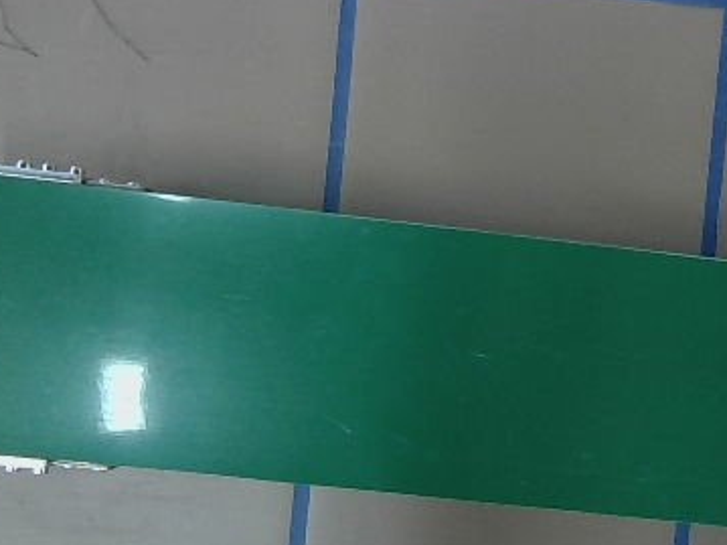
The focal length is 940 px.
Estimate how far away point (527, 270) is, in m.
0.520
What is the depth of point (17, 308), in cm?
50.6
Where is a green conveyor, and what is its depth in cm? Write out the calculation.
Location: (482, 383)
Edge pixels: (486, 502), (518, 238)
Span in pixels = √((518 - 486)² + (502 - 238)²) = 266 px
Actual span ≈ 14.6 cm
Depth = focal length × actual span / span in pixels = 940 × 14.6 / 266 = 51.6 cm
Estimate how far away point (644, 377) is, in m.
0.521
